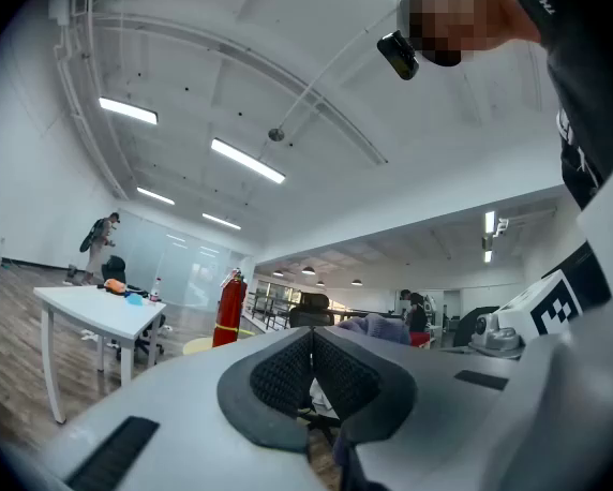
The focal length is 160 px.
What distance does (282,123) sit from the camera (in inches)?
69.92

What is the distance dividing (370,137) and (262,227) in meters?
5.108

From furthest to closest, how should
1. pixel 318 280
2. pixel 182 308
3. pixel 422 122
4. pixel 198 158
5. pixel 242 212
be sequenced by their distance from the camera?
pixel 318 280 → pixel 242 212 → pixel 182 308 → pixel 198 158 → pixel 422 122

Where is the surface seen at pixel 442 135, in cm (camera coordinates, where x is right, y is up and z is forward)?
(203.1, 168.0, 173.5)

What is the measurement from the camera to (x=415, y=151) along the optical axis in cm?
206.2

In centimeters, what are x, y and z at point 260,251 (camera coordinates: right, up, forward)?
(-178.1, -22.8, 622.9)

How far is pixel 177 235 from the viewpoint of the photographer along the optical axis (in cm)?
482.1

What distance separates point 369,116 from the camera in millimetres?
1900

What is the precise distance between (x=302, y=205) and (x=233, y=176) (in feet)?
6.767

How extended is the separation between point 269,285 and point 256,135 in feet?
15.375

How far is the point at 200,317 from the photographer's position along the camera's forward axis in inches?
151.81

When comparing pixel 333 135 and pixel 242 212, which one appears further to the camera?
pixel 242 212

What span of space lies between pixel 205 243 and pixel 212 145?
434.7 centimetres

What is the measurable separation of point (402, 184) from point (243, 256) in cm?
581.0

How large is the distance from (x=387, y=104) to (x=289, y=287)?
577.3cm

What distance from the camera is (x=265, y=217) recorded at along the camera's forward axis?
5843 millimetres

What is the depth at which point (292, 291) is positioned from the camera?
594.3 cm

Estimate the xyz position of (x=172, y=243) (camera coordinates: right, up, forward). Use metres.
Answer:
(-4.581, 0.071, 4.658)

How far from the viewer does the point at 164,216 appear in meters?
4.623

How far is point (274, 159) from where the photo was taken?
3227 millimetres

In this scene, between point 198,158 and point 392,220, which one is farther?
point 198,158

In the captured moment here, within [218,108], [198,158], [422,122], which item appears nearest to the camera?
[422,122]

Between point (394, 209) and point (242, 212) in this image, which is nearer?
point (394, 209)
